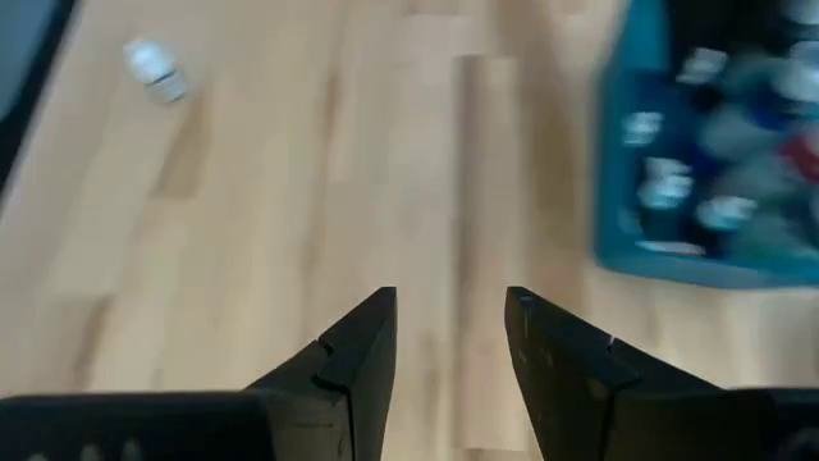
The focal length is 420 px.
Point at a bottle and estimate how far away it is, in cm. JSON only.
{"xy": [749, 126], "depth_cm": 23.8}
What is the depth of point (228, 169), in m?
0.29
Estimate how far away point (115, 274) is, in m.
0.27
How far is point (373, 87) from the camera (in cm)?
31.5
